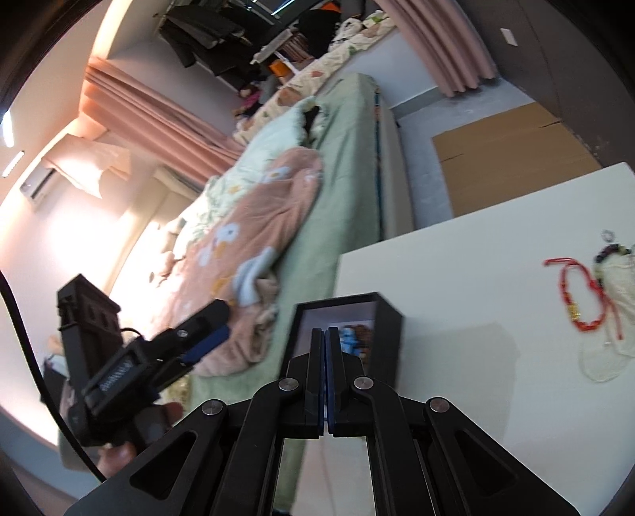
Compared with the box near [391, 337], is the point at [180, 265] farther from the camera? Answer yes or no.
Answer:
Yes.
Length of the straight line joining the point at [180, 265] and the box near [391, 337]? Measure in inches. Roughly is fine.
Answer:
Approximately 48 in.
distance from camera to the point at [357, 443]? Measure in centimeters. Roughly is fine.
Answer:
Approximately 19 cm.
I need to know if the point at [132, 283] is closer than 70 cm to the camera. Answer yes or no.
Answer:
No.
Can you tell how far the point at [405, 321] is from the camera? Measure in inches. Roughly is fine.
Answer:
Approximately 9 in.
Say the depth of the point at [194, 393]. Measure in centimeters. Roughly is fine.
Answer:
Approximately 46 cm.
